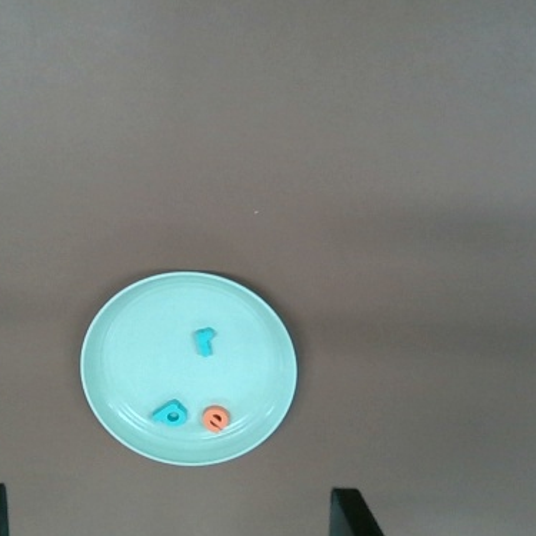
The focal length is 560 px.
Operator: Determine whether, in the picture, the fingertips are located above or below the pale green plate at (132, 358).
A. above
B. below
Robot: B. below
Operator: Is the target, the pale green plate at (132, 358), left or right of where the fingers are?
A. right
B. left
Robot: B. left
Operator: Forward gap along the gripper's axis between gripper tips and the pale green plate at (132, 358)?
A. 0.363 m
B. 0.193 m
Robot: A. 0.363 m
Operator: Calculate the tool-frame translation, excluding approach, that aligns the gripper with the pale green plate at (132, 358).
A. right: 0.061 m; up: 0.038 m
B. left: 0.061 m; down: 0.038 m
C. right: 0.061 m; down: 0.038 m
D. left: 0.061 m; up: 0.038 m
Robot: B. left: 0.061 m; down: 0.038 m
